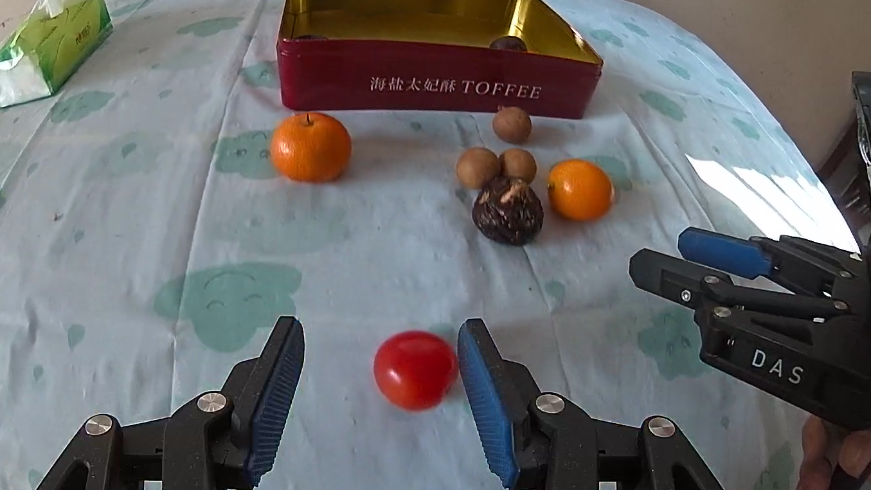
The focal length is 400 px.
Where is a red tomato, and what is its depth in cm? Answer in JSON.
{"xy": [414, 364], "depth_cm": 13.0}
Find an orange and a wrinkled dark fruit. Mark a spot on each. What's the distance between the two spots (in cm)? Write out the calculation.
Orange: at (310, 146), depth ≈ 19.1 cm
Wrinkled dark fruit: at (506, 207), depth ≈ 18.4 cm
Difference across the image ≈ 10.0 cm
Depth difference = 19.1 − 18.4 = 0.7 cm
Straight-line distance = √(difference across the image² + depth difference²) = √(10.0² + 0.7²) = 10.0 cm
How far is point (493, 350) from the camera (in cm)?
9.8
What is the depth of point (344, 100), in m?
0.25
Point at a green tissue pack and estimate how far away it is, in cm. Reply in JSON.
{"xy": [67, 24], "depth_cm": 25.9}
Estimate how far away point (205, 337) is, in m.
0.15
